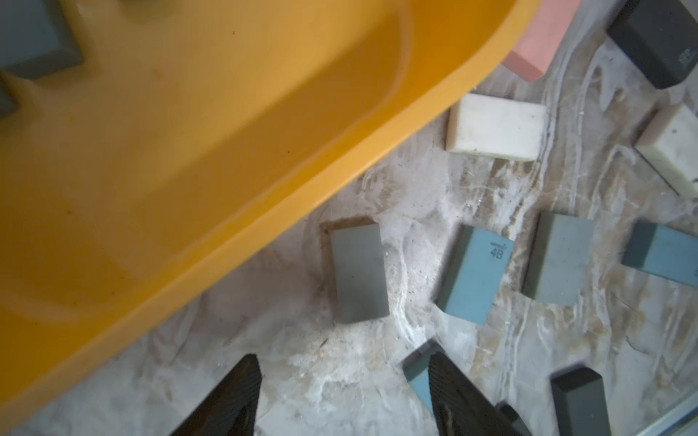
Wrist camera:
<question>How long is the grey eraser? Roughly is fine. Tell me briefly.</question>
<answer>4 cm, roughly.</answer>
